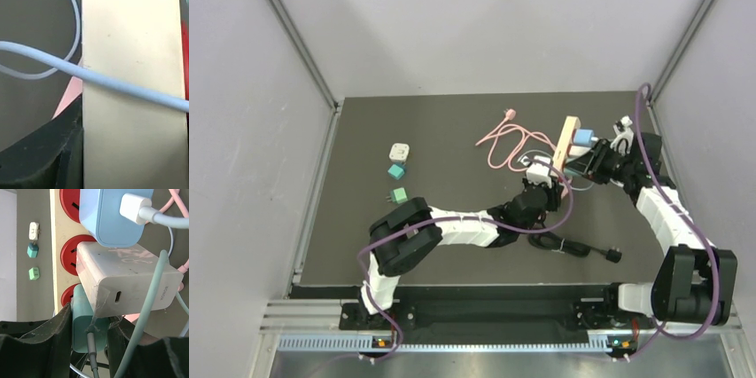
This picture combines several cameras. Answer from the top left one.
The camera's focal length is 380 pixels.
the spot at pixel (181, 55) distance from lens (inches): 4.1
sensor-to-spot at pixel (63, 93) distance (inches): 10.9
sensor-to-spot at pixel (71, 56) distance (inches): 11.2
